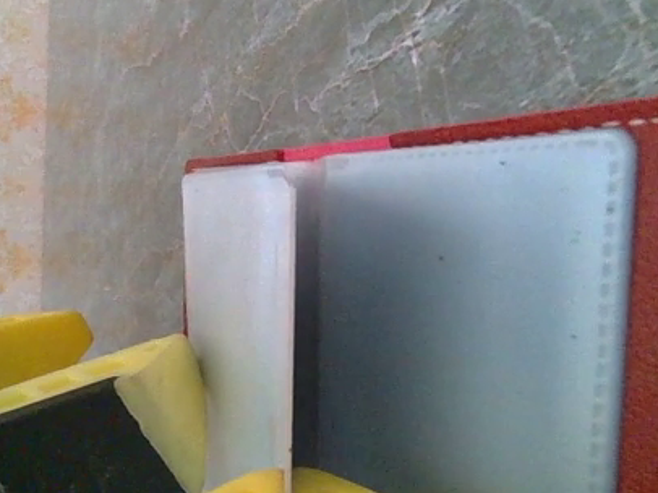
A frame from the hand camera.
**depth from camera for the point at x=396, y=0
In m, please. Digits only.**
0.114

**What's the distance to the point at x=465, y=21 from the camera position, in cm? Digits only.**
9.9

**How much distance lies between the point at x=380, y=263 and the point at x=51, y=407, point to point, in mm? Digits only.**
77

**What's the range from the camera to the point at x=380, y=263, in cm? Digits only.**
9.0

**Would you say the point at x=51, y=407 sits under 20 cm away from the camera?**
Yes

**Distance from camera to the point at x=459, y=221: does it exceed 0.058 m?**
Yes

